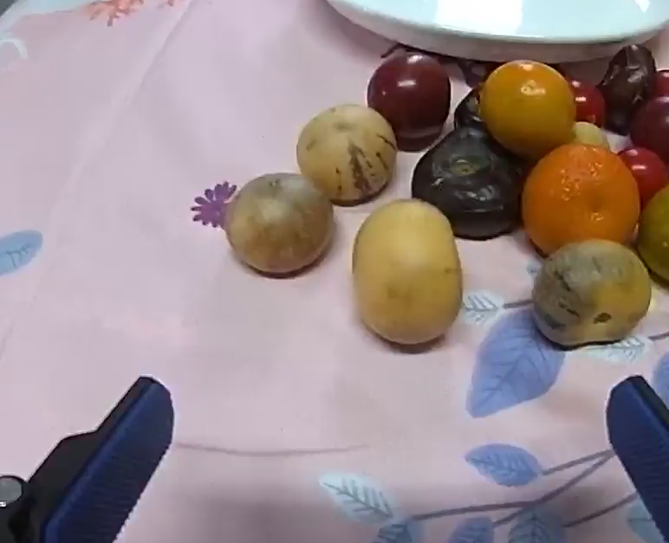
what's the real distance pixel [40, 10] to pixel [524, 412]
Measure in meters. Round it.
0.49 meters
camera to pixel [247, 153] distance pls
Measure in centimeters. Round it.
25 centimeters
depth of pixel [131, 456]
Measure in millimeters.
93 millimeters
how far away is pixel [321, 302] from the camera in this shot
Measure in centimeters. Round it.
20 centimeters
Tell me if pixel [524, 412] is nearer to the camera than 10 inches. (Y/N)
Y
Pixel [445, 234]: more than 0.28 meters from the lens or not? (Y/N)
N
